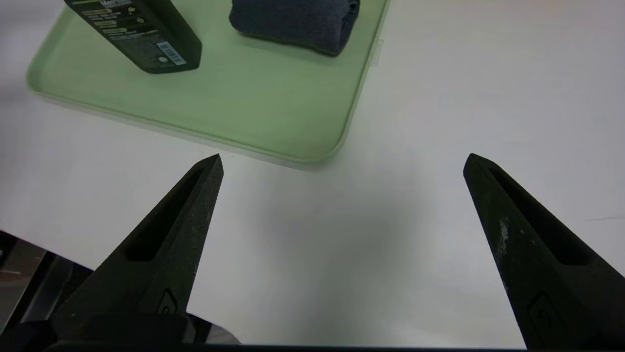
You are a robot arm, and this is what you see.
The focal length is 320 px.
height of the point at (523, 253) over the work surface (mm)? 160
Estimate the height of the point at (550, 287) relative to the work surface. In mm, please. 169
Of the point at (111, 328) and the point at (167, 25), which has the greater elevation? point at (111, 328)
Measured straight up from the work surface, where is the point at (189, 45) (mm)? 25
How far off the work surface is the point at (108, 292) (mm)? 194
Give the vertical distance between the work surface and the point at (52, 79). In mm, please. 0
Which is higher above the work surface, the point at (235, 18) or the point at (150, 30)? point at (150, 30)
